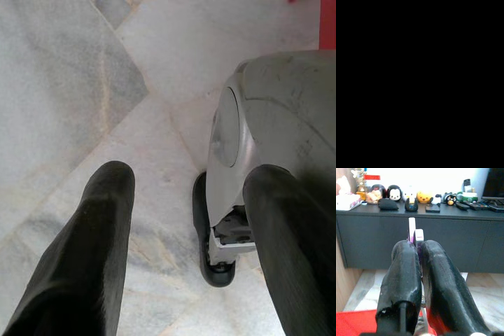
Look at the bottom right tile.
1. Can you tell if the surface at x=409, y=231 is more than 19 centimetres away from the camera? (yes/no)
no
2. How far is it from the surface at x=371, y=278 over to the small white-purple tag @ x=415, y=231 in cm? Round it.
102 centimetres
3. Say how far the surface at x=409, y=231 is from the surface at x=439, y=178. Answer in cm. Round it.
97 centimetres
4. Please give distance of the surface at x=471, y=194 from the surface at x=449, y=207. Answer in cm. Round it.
25 centimetres
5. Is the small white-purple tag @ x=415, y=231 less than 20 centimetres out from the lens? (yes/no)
yes
